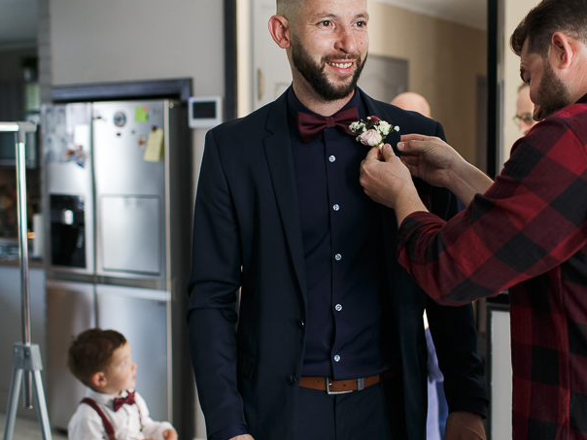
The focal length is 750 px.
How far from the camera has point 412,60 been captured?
547 cm

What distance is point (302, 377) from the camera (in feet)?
4.53

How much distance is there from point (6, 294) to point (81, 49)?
1620 mm

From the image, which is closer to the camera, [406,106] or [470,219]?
[470,219]

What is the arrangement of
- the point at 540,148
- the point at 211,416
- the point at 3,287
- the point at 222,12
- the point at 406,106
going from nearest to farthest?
the point at 540,148 → the point at 211,416 → the point at 406,106 → the point at 222,12 → the point at 3,287

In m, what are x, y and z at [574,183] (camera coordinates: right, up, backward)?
(0.39, 0.05, -1.01)

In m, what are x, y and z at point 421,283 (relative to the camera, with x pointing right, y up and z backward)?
(0.20, -0.10, -1.16)

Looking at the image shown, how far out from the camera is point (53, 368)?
4.50m

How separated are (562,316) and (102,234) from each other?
11.6ft

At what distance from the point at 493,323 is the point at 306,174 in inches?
42.9

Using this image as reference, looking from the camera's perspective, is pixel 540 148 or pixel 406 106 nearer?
pixel 540 148

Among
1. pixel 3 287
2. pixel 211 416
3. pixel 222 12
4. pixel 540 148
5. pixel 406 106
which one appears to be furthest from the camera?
pixel 3 287

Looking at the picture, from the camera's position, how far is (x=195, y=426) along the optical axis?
4.12 m

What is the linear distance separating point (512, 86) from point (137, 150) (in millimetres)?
2290

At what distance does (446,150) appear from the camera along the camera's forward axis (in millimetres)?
1385

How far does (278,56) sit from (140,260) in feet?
4.43

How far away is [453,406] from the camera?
1.45 metres

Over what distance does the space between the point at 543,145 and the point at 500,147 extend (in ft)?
4.27

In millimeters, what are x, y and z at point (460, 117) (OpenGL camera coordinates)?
(1347, 833, -5947)

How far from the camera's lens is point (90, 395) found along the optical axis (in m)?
2.69

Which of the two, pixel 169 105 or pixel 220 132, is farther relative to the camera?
pixel 169 105

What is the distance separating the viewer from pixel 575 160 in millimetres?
1009

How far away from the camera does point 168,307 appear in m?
4.03
